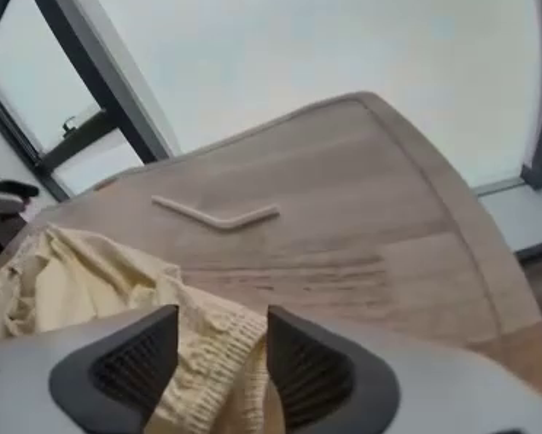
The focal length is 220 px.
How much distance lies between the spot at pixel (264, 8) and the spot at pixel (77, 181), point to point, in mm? 1318 mm.
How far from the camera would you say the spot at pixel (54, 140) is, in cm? 79.5 cm.
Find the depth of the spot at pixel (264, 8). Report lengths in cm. 48.3 cm.
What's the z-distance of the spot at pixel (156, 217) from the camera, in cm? 28.3 cm.
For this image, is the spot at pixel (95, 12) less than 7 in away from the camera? No.
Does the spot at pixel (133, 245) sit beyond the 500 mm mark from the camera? No.
